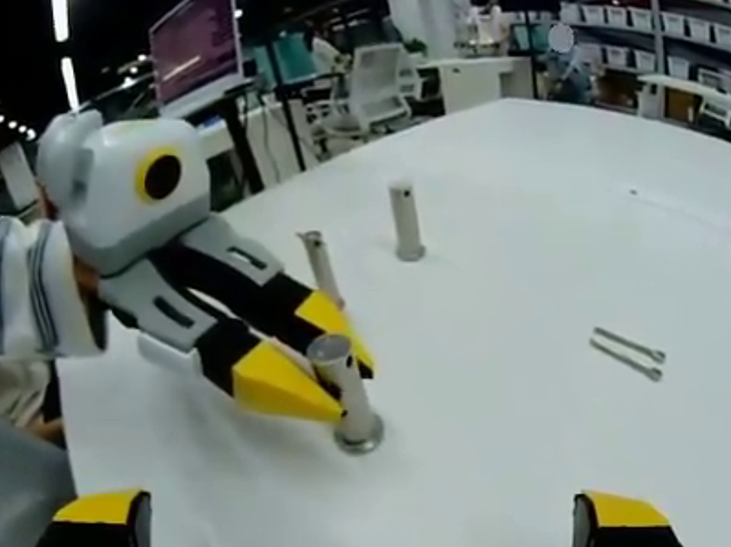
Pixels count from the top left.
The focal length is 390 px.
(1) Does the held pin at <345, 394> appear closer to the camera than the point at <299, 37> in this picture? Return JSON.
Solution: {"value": true}
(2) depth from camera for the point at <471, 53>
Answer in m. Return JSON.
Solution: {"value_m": 4.18}
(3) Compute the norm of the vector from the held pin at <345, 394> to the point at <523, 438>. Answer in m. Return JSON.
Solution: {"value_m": 0.09}
